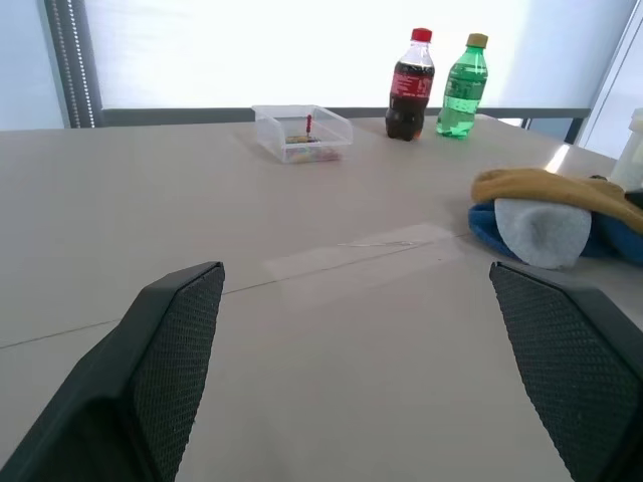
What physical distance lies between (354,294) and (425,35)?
0.477 metres

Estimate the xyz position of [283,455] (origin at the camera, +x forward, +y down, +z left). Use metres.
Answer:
(0.161, 0.087, 0.015)

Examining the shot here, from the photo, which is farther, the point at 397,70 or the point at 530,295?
the point at 397,70

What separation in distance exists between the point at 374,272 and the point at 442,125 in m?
0.495

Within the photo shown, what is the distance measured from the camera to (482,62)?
620 mm

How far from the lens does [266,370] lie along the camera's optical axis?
20.2cm

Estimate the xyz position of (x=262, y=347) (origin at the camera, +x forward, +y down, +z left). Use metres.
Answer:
(0.215, 0.057, 0.032)

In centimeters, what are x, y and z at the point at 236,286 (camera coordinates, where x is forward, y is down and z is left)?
(26.1, 2.9, 5.5)

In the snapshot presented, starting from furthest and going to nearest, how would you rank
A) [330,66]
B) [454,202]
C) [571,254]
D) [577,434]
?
[330,66] → [454,202] → [571,254] → [577,434]

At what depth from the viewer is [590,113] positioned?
1.292 meters

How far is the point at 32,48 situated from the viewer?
1.837 ft

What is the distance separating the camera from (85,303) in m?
0.233

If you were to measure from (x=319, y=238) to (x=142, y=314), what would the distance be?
262 millimetres

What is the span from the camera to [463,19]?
88.1cm

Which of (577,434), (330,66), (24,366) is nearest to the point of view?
(577,434)

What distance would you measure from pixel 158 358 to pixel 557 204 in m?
0.363

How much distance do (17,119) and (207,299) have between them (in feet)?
2.241

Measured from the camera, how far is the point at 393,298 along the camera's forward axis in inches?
10.50

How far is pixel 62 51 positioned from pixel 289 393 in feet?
2.142

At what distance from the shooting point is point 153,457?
6.2cm

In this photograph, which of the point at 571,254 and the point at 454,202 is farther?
the point at 454,202

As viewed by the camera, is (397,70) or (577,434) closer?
(577,434)

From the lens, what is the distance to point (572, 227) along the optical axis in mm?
323
